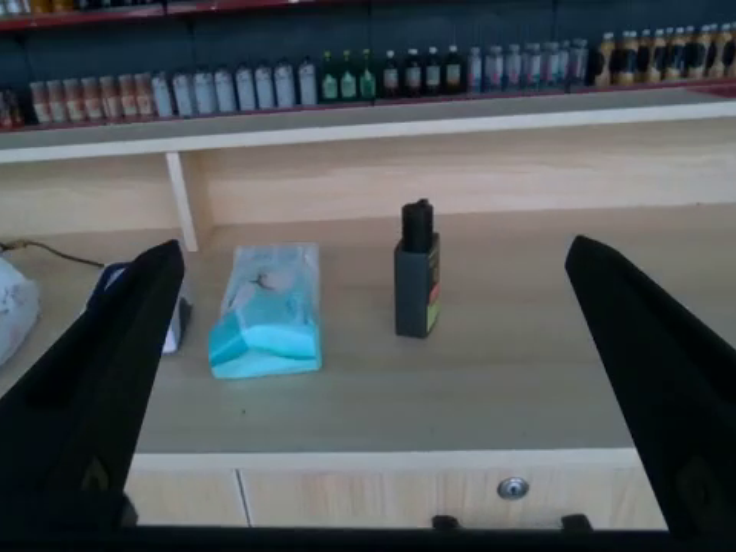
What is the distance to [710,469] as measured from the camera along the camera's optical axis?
0.078 metres

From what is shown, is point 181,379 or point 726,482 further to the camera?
point 181,379

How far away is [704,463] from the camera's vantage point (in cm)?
7.9

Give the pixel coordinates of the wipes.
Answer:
(262, 308)

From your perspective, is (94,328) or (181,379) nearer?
(94,328)

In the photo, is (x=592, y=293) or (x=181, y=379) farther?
(x=181, y=379)

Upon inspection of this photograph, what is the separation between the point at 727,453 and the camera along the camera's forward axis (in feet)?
0.244

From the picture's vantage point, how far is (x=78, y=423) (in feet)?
0.228

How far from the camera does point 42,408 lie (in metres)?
0.071

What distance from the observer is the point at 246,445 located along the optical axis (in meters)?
0.451

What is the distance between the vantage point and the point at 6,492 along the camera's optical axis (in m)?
0.058

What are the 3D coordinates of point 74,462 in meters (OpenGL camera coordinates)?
(-0.042, -0.026, -0.068)

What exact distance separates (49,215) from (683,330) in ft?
3.002

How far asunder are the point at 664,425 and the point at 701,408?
1.1cm

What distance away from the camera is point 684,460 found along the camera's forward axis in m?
0.083

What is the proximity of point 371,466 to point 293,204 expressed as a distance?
0.498 meters

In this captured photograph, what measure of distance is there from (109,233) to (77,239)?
0.056 m

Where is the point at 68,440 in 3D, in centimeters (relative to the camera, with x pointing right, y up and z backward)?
(-4.1, -2.3, -6.6)
